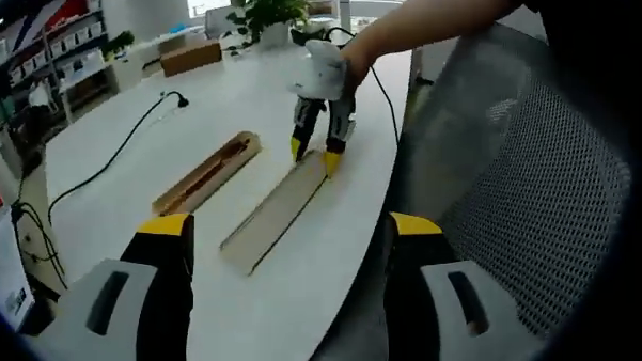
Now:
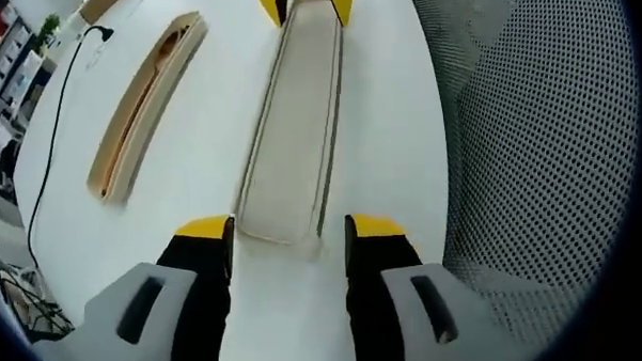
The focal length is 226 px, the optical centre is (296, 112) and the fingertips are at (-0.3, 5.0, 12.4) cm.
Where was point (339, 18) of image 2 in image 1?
[326, 173]
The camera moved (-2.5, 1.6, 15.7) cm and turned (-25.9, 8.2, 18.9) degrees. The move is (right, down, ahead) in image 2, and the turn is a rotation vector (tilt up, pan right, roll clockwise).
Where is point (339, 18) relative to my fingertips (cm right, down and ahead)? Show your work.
Same point in image 1: (326, 173)
Lens distortion: too large to triangulate
Estimated depth ~ 18.5 cm
Right of the camera ~ 3.8 cm
Down from the camera ~ -8.3 cm
Offset = (right, down, depth) - fingertips = (3.8, -8.3, 18.5) - (-0.3, 5.0, 12.4) = (4.1, -13.3, 6.1) cm
Is that point where the fingertips would close? no
